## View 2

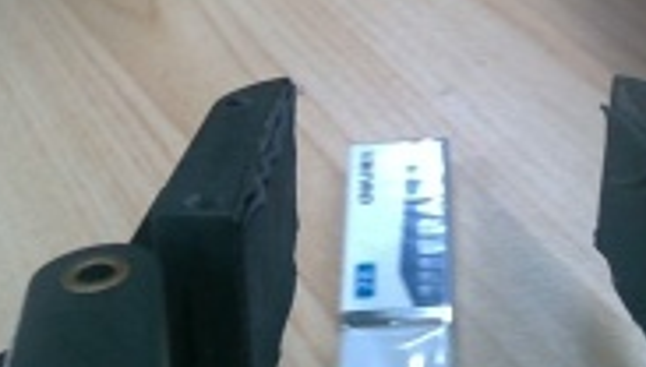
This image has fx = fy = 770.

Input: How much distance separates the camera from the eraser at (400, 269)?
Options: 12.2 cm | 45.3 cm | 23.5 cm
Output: 12.2 cm
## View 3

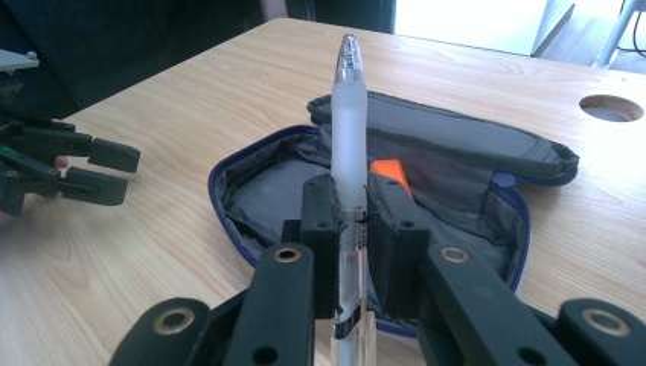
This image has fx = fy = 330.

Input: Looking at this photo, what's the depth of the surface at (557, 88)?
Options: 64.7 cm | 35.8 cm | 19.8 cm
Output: 35.8 cm
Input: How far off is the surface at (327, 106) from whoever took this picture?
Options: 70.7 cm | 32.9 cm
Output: 32.9 cm
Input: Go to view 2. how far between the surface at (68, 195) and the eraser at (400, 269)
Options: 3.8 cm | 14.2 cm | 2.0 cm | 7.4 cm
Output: 7.4 cm
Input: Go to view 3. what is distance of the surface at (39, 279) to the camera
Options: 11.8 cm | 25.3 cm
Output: 25.3 cm
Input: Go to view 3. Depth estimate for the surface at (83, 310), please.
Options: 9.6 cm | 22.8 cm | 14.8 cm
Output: 22.8 cm
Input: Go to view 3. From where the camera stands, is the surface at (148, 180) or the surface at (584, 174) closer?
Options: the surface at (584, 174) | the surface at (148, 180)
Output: the surface at (584, 174)
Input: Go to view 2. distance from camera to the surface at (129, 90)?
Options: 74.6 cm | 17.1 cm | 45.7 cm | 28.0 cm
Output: 17.1 cm
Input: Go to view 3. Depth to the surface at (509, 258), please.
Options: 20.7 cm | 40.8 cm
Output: 20.7 cm
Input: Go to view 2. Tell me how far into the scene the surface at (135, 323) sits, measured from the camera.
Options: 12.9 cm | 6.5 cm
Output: 6.5 cm
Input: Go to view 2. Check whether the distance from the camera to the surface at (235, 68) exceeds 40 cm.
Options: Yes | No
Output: No
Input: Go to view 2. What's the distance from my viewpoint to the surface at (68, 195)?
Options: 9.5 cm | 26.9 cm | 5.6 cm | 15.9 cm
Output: 15.9 cm
